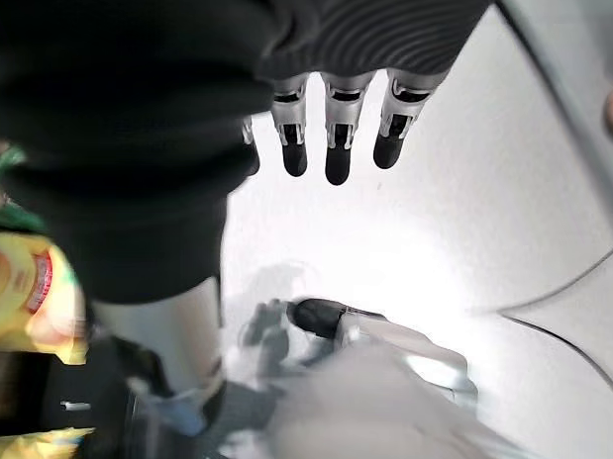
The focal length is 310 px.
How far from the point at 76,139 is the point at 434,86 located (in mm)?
116

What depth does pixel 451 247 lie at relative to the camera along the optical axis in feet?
2.04

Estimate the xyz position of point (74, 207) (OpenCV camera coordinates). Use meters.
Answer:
(-0.040, -0.004, 0.053)

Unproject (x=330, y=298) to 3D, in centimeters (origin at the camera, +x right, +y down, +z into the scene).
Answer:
(4.6, 13.3, 59.8)

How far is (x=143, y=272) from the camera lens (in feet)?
0.21

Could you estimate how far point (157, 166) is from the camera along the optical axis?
0.180 ft

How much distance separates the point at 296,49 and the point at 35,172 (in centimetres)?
5.9

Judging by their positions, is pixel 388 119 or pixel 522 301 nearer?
pixel 388 119

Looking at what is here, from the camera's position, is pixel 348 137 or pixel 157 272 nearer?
pixel 157 272

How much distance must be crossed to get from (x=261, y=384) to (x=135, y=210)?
590 mm

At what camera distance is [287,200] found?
65.4cm

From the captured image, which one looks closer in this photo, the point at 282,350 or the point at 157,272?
the point at 157,272

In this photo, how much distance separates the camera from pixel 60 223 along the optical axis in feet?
0.18

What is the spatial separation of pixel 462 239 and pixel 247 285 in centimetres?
43.3

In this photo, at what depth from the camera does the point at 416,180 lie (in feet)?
2.16

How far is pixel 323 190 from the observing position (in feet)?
2.15

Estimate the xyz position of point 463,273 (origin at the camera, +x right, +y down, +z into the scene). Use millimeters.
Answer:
(299, 85, 610)

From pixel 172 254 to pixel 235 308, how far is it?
0.57m

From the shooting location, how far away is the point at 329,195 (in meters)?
0.65

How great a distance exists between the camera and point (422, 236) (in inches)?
24.74

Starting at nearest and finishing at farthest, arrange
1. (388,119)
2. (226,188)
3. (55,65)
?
(55,65) → (226,188) → (388,119)

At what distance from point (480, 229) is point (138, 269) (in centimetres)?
68.0

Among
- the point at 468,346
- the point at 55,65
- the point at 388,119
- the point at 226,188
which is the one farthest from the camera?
the point at 468,346
